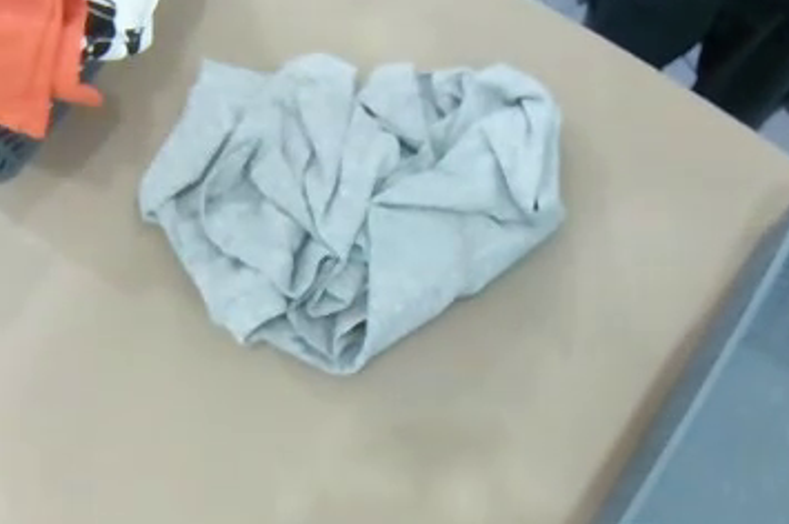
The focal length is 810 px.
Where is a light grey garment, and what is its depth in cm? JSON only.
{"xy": [363, 205], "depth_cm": 46.3}
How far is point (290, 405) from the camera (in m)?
0.489
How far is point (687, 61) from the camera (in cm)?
150.1
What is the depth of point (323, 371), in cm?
49.4
